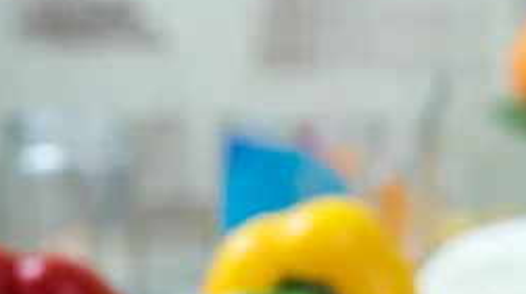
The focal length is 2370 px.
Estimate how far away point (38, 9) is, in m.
1.301
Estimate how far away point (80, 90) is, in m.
1.305
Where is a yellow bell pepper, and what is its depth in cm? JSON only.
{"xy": [312, 290], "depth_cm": 86.9}
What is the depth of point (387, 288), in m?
0.870
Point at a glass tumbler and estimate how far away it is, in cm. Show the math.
Position in the image: (67, 188)
Edges: (24, 111), (130, 292)
Size in the image = √((130 − 24)² + (292 − 111)²) = 210 px
True size ≈ 9.4 cm
Distance = focal length × true size ÷ size in the image = 2370 × 9.4 ÷ 210 = 106.1 cm
